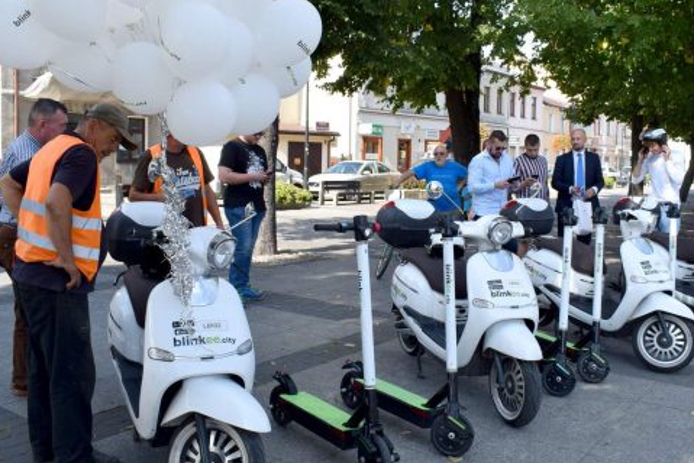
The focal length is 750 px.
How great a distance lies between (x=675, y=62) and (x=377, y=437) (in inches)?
414

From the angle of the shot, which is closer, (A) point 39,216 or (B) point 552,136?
(A) point 39,216

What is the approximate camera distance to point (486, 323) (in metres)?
4.66

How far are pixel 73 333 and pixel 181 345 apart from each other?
65cm

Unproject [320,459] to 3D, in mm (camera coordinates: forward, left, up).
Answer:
(4201, 144, -1265)

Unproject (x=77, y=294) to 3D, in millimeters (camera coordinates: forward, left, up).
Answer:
(3818, 1358, -316)

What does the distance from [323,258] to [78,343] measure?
7.91 meters

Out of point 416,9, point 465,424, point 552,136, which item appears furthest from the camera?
point 552,136

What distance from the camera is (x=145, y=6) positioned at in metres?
3.67

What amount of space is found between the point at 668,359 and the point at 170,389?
13.2 feet

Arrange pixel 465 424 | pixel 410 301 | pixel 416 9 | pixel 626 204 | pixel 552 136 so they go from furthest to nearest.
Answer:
1. pixel 552 136
2. pixel 416 9
3. pixel 626 204
4. pixel 410 301
5. pixel 465 424

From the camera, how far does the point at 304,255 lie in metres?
11.7

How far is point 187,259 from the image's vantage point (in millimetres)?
3674

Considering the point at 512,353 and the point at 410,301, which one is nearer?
the point at 512,353

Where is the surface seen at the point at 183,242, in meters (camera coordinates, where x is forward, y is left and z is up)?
(3.69, 0.80, -0.05)

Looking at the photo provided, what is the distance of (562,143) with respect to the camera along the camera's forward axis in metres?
59.0

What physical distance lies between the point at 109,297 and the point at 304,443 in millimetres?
4490

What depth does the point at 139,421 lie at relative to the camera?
12.1 feet

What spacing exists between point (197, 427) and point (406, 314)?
2382 mm

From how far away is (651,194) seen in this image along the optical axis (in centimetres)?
815

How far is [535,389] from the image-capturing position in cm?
452

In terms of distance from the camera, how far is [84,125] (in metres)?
3.91

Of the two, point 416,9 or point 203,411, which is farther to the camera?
point 416,9
